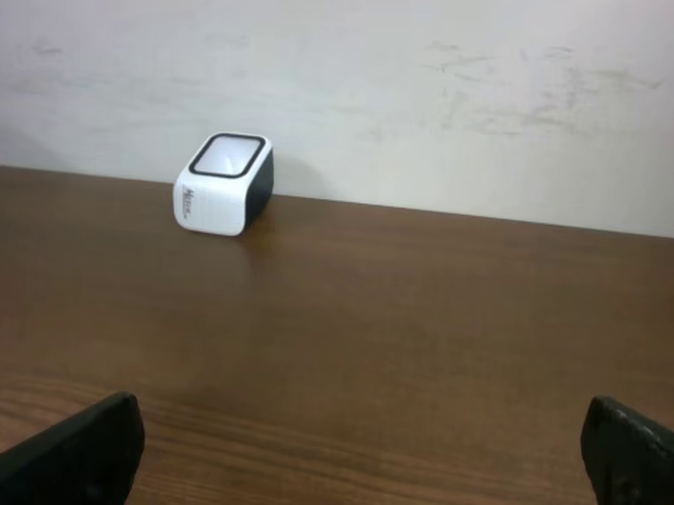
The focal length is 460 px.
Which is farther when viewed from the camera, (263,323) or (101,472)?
(263,323)

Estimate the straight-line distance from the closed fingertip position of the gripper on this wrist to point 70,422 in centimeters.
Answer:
5.3

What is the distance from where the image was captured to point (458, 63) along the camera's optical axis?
532 millimetres

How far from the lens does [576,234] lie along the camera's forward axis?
22.52 inches

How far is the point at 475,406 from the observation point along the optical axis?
32.3cm

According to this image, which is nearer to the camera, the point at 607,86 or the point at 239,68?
the point at 607,86

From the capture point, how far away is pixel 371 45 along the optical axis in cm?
54.4

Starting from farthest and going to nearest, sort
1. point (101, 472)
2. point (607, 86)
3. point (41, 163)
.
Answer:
1. point (41, 163)
2. point (607, 86)
3. point (101, 472)

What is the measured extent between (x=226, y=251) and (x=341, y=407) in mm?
255

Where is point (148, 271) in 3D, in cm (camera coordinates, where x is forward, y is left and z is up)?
(47.4, 19.2, -1.9)

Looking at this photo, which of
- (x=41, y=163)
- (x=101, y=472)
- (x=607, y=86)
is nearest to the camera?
(x=101, y=472)

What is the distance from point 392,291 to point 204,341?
18.2 centimetres

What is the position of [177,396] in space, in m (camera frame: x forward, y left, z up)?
(0.329, 0.113, -0.102)

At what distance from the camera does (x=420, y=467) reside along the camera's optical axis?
280mm

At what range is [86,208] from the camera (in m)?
0.606

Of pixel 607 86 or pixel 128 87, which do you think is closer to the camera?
pixel 607 86

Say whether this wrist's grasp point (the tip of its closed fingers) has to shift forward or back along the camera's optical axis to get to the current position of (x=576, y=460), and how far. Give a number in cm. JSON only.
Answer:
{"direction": "forward", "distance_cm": 18.8}

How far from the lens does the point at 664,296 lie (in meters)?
0.453

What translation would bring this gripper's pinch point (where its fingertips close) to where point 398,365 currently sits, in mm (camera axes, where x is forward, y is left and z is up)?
(264, -44, -55)

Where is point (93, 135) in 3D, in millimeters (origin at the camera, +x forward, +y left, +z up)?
(682, 356, 172)

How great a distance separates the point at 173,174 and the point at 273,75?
0.219 meters

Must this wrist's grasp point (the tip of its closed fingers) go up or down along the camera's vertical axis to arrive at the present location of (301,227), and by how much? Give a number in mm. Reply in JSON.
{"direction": "up", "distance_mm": 65}

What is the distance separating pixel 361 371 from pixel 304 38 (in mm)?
413

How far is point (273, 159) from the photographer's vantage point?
25.18 inches

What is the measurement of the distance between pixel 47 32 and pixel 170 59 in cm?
17.6

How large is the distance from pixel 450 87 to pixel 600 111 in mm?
180

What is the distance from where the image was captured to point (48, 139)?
0.703 m
